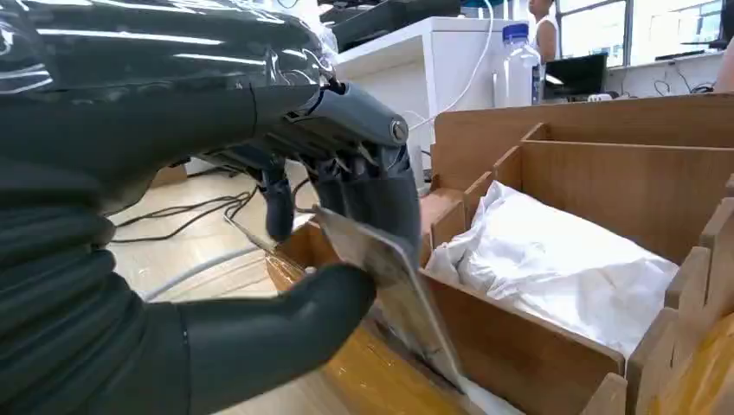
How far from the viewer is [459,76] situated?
18.53 inches

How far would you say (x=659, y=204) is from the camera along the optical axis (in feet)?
0.472

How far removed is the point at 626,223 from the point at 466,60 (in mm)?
371

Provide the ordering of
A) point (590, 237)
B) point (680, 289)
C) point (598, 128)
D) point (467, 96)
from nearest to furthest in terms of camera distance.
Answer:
point (680, 289) → point (590, 237) → point (598, 128) → point (467, 96)

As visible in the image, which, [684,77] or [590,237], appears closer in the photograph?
[590,237]

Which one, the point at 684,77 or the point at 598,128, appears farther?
the point at 684,77

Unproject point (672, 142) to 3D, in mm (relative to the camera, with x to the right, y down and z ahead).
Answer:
(127, -29, 155)

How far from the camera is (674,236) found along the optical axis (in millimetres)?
143

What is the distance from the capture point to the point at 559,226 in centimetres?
14.5

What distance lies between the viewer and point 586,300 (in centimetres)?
11.5

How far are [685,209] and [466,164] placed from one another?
130 mm

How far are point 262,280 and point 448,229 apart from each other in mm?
239

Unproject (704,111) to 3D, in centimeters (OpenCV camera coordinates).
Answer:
(13.0, -3.9, 14.5)

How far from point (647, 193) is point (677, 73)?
213.7 cm

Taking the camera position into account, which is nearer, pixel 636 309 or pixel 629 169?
pixel 636 309

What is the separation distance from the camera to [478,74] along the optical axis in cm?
48.1

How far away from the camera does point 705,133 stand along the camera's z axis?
146 millimetres

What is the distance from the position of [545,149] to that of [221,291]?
297 mm

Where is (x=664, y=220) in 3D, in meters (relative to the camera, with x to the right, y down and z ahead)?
(0.114, 0.004, 0.144)

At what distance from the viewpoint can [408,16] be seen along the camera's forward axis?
0.491m

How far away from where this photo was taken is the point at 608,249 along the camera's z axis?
0.125 m

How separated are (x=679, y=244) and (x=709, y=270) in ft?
0.163

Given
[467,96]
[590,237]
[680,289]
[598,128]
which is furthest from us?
[467,96]
